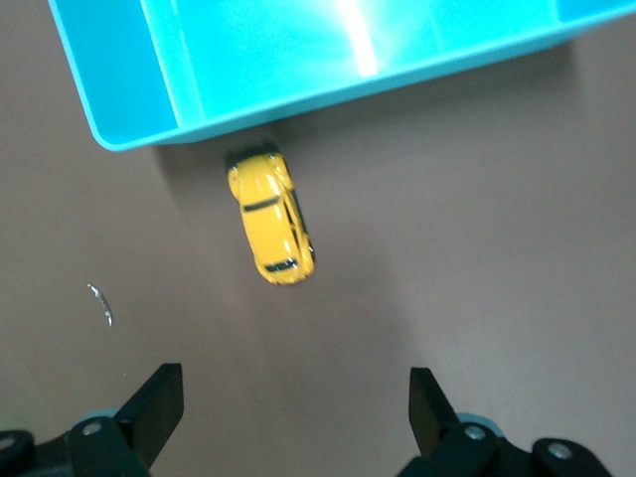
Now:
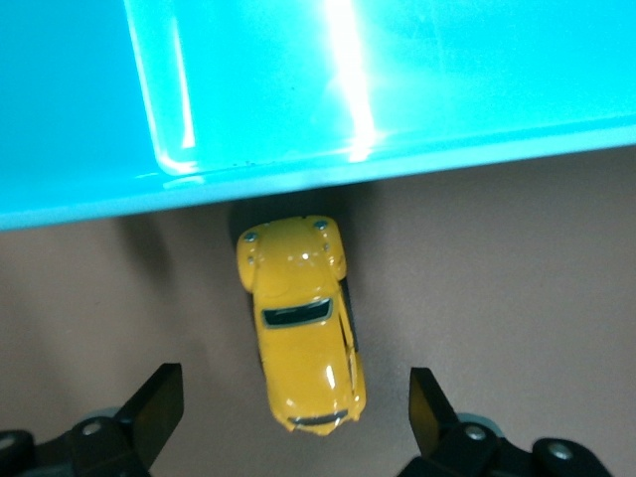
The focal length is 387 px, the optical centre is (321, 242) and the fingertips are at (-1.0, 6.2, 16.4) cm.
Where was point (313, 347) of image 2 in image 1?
[271, 221]
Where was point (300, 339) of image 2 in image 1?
[263, 217]
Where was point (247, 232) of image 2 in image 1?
[233, 165]
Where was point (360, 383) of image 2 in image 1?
[306, 248]
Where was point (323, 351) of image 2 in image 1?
[277, 223]
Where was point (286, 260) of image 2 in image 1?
[253, 177]
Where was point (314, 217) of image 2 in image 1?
[268, 152]
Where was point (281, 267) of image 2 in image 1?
[251, 181]
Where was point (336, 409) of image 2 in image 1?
[290, 258]
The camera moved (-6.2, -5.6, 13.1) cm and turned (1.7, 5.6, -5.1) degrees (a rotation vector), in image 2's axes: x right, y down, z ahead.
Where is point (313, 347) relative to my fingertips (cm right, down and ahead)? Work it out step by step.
Same point in image 1: (271, 221)
Lens distortion: small
Without the rotation = (271, 221) rotated by (-1.7, -5.6, 5.1) degrees = (234, 226)
Shift in y = 226 - 347 = -121 px
Pixels from centre = 226 - 242 = -16 px
Depth = (focal length * move down - pixels from centre * move ahead) / shift = (387 * (-5.6) - (-16) * 13.1) / (-121) = (-2167.2 - (-209.6)) / (-121) = -1957.6 / (-121) = 16.2 cm
Right of the camera = (x - centre x) * depth / focal length = (313 - 321) * 16.2 / 387 = -0.3 cm
Down from the camera = (y - centre y) * depth / focal length = (347 - 242) * 16.2 / 387 = 4.4 cm
From the fingertips = (right, down, depth) - fingertips = (-0.3, 4.4, 16.2) - (-1.0, 6.2, 16.4) = (0.7, -1.8, -0.2) cm
Between the fingers? no
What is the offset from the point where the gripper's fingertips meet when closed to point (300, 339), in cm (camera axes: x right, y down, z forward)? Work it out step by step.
Same point in image 1: (263, 217)
Lens distortion: small
Without the rotation = (263, 217) rotated by (-1.7, -5.6, 5.1) degrees = (226, 221)
Shift in y = 221 - 339 = -118 px
Pixels from centre = 221 - 242 = -21 px
Depth = (focal length * move down - pixels from centre * move ahead) / shift = (387 * (-5.6) - (-21) * 13.1) / (-118) = (-2167.2 - (-275.1)) / (-118) = -1892.1 / (-118) = 16.0 cm
Right of the camera = (x - centre x) * depth / focal length = (300 - 321) * 16.0 / 387 = -0.9 cm
Down from the camera = (y - centre y) * depth / focal length = (339 - 242) * 16.0 / 387 = 4.0 cm
From the fingertips = (right, down, depth) - fingertips = (-0.9, 4.0, 16.0) - (-1.0, 6.2, 16.4) = (0.1, -2.2, -0.4) cm
Between the fingers? no
